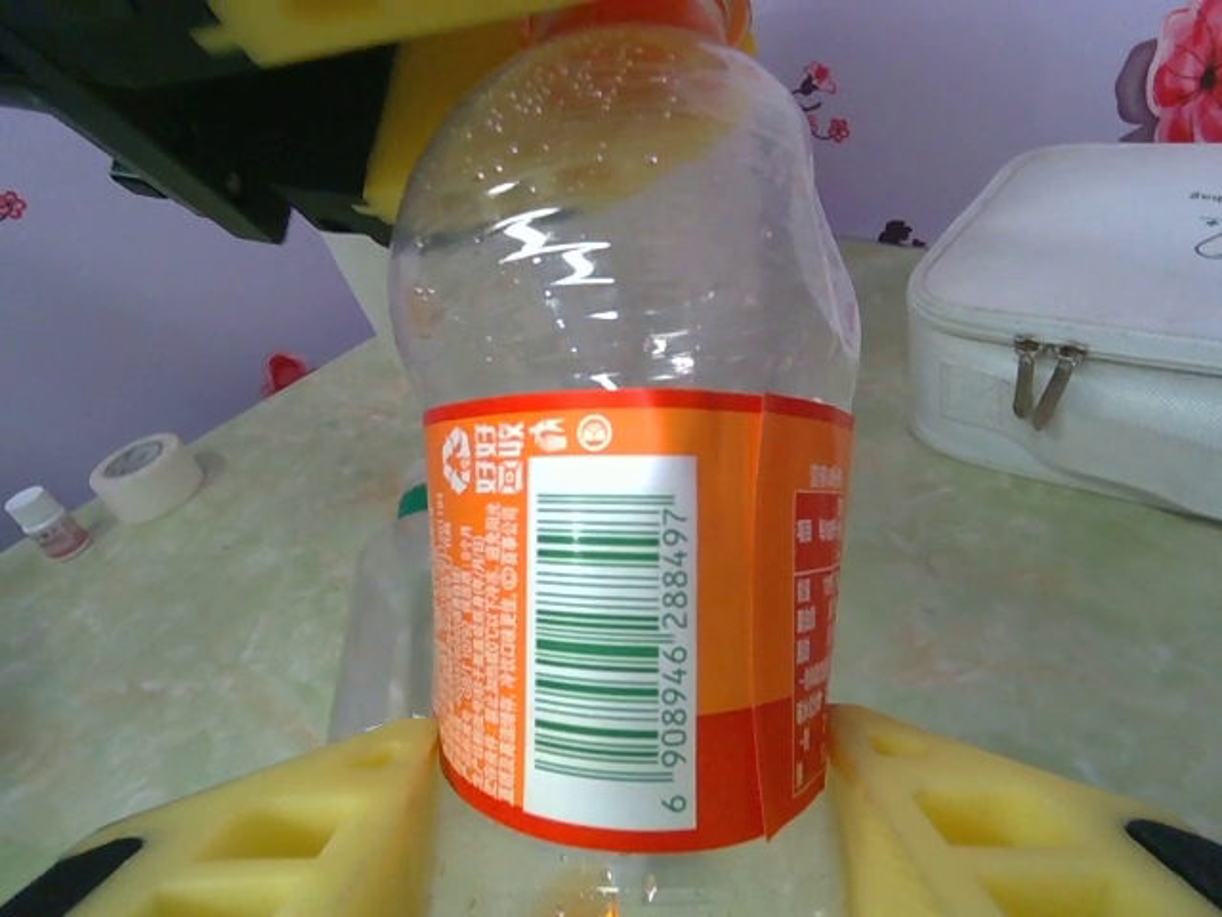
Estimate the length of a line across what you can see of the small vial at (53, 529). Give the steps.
Physical size: about 5.5 cm
Edge pixels: (17, 493), (76, 552)
Size in pixels = sqrt((76 - 17)^2 + (552 - 493)^2) = 83 px
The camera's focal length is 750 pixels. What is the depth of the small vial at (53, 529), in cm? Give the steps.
Distance = focal length * physical size / size in pixels = 750 * 5.5 / 83 = 49.7 cm
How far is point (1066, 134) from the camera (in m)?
0.513
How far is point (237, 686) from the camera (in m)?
0.391
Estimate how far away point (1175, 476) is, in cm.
30.4
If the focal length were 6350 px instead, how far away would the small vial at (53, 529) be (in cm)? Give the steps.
Distance = focal length * physical size / size in pixels = 6350 * 5.5 / 83 = 420.8 cm
